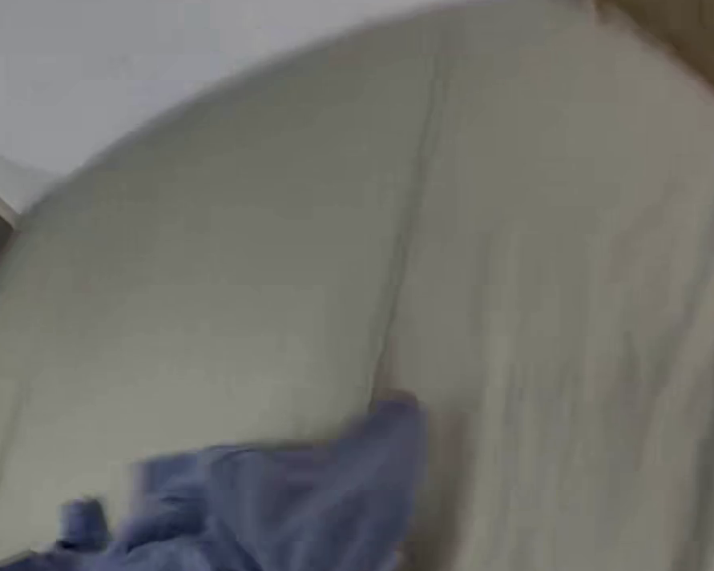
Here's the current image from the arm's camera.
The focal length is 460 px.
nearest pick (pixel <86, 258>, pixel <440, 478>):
pixel <440, 478>
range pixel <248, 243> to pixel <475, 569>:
15 inches
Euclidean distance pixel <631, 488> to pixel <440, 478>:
5 inches
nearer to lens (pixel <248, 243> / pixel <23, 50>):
pixel <248, 243>
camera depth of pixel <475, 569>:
8 inches
